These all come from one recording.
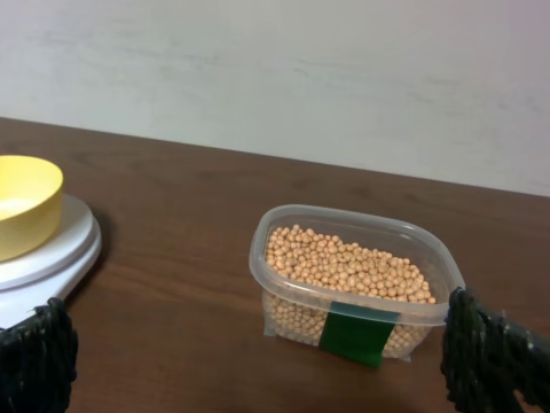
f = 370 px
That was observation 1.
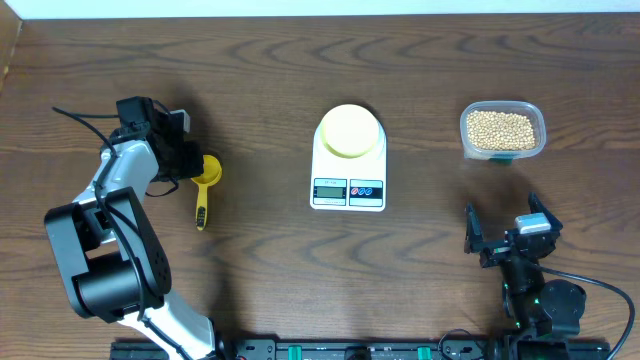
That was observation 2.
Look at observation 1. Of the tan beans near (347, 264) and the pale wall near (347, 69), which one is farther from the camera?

the pale wall

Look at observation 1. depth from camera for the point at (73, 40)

21.8 inches

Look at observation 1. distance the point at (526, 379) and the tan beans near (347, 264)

9.6 inches

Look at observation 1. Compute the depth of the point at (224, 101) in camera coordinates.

22.9 inches

